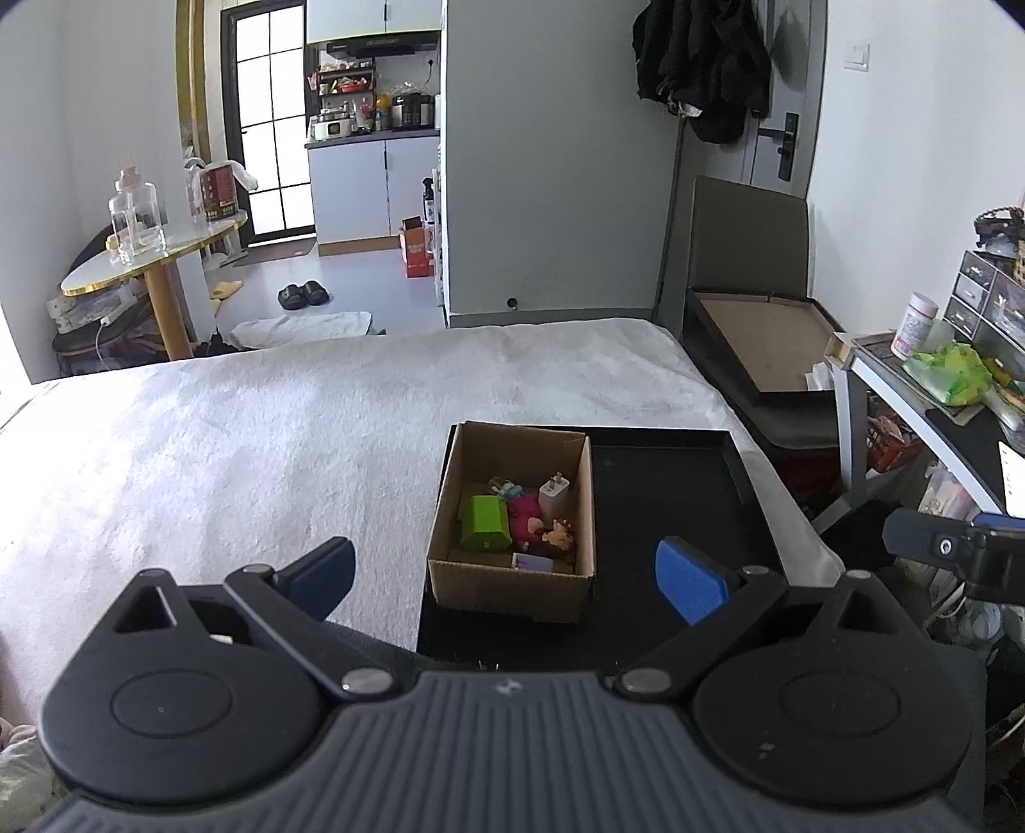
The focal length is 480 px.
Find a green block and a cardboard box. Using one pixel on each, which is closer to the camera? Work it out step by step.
Green block: pixel (485, 516), depth ~ 49.0 cm
Cardboard box: pixel (485, 582), depth ~ 40.0 cm
Comparison: 40.0 < 49.0
Answer: cardboard box
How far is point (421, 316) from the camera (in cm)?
198.8
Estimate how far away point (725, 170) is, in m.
1.29
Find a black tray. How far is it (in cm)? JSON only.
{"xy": [660, 481], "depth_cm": 60.4}
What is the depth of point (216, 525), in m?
0.52
